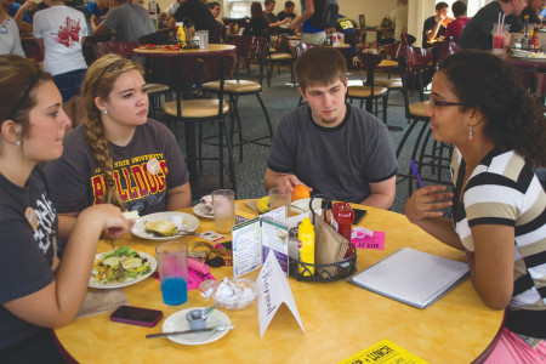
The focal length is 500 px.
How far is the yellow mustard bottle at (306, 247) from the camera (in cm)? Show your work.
Endpoints: (306, 217), (306, 276)
Actual size ≈ 15.3 cm
Apparent size = 276 − 217 = 59 px
Distance = focal length × actual size ÷ apparent size = 500 × 15.3 ÷ 59 = 129.7 cm
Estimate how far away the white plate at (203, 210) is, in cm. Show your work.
Endpoints: (195, 205), (212, 219)
Actual size ≈ 8.0 cm
Apparent size = √((212 − 195)² + (219 − 205)²) = 22 px
Distance = focal length × actual size ÷ apparent size = 500 × 8.0 ÷ 22 = 181.8 cm
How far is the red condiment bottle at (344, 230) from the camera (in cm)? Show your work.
Endpoints: (346, 202), (346, 256)
Actual size ≈ 15.5 cm
Apparent size = 256 − 202 = 54 px
Distance = focal length × actual size ÷ apparent size = 500 × 15.5 ÷ 54 = 143.5 cm
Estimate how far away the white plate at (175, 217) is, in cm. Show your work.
Endpoints: (130, 231), (199, 222)
Actual size ≈ 23.8 cm
Apparent size = √((199 − 130)² + (231 − 222)²) = 70 px
Distance = focal length × actual size ÷ apparent size = 500 × 23.8 ÷ 70 = 170.0 cm
